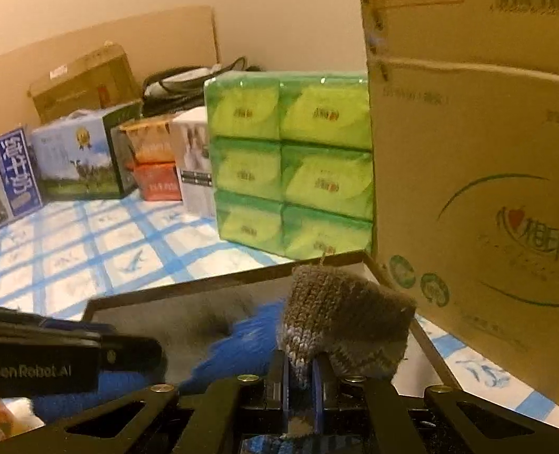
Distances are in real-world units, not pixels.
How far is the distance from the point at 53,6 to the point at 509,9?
6.122 feet

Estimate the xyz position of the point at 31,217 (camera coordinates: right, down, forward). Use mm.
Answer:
(-632, -39, 866)

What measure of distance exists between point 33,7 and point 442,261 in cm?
190.0

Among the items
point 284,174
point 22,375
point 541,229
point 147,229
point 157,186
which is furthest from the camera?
point 157,186

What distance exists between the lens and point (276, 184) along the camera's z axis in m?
0.53

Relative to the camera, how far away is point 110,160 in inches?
32.85

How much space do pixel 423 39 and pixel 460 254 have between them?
0.651ft

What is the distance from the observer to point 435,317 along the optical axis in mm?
399

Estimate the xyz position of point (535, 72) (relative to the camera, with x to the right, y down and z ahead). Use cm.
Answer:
(17.5, -11.3, 21.7)

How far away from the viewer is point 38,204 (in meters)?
0.91

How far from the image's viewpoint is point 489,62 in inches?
9.76

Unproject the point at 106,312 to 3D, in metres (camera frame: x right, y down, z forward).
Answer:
(-0.152, 0.071, 0.315)

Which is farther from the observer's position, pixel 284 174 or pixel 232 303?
pixel 284 174

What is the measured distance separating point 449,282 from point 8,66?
1.82 metres

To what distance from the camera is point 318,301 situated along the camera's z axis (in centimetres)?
13.6

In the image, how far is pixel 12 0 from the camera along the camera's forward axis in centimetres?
124.5

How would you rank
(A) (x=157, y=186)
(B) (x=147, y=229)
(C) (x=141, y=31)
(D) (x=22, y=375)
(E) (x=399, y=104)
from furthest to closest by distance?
(C) (x=141, y=31)
(A) (x=157, y=186)
(B) (x=147, y=229)
(E) (x=399, y=104)
(D) (x=22, y=375)

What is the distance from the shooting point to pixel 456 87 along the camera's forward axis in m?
0.28

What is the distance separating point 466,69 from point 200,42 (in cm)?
177.8

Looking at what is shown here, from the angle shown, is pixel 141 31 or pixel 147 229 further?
pixel 141 31

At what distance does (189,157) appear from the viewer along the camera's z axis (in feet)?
2.22

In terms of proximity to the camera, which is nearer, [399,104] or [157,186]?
[399,104]

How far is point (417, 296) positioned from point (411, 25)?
0.28 metres
